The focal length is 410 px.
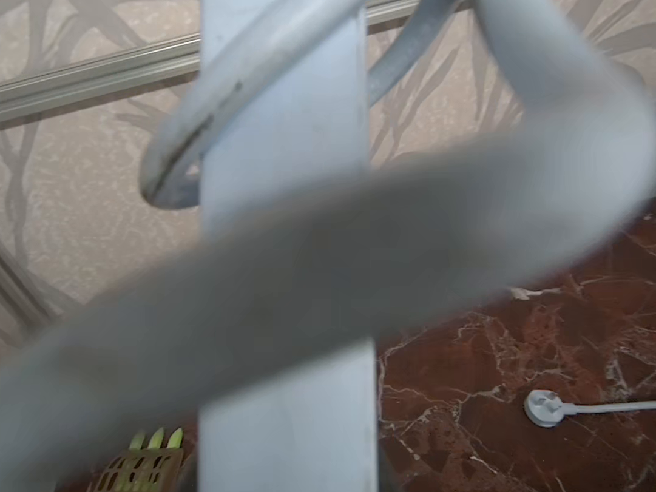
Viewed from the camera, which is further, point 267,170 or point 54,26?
point 54,26

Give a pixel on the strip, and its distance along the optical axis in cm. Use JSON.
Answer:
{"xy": [281, 49], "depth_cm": 6.0}

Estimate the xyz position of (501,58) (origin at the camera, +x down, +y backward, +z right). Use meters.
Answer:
(-0.028, -0.067, 0.028)

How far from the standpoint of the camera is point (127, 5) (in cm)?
39.5

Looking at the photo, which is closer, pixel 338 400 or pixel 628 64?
pixel 338 400

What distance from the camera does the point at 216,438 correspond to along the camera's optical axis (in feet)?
0.20

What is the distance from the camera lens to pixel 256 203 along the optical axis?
6.2 centimetres

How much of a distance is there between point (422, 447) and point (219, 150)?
0.51 m

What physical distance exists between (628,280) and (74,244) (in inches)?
30.95

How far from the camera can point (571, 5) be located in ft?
1.77

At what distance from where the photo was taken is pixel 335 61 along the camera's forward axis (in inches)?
2.48

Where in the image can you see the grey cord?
[278,264]

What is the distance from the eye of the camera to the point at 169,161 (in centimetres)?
6.5

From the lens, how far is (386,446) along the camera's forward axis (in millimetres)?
502

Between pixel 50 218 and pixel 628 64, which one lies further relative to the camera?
pixel 628 64

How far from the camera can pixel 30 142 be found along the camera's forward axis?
0.44 metres

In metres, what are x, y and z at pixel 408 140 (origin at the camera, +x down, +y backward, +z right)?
(-0.144, -0.597, 0.114)

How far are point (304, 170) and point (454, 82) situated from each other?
0.56 metres

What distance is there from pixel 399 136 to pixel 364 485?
0.56 m
